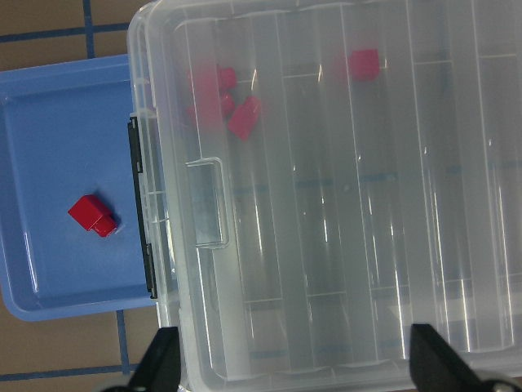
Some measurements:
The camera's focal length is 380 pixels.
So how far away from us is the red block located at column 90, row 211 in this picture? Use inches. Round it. 19in
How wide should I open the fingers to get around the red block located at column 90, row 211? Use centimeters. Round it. 4cm
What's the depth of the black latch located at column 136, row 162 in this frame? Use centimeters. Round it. 34cm
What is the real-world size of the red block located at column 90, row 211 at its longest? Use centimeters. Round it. 6cm
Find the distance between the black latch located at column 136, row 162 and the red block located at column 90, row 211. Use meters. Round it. 0.19m
